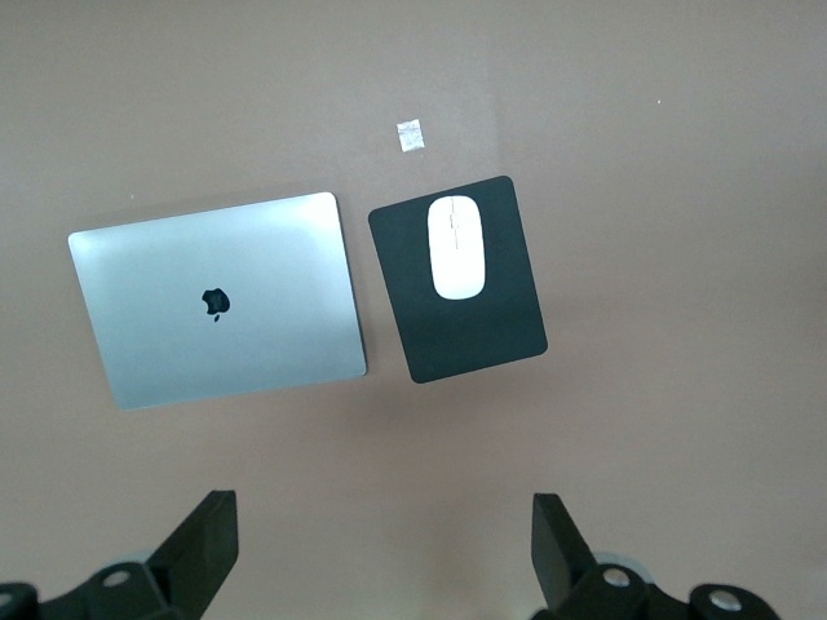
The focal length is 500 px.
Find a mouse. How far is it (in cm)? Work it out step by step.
Position in the image: (456, 247)
Edge pixels: (452, 197), (460, 299)
Apparent size = sqrt((460 - 452)**2 + (299 - 197)**2) = 102 px
True size ~ 11.3 cm
Distance from the camera = focal length * true size / apparent size = 500 * 11.3 / 102 = 55.4 cm
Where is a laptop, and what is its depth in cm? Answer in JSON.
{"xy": [220, 301], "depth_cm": 56.1}
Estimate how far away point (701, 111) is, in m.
0.526
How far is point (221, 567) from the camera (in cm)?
14.1
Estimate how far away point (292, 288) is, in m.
0.558
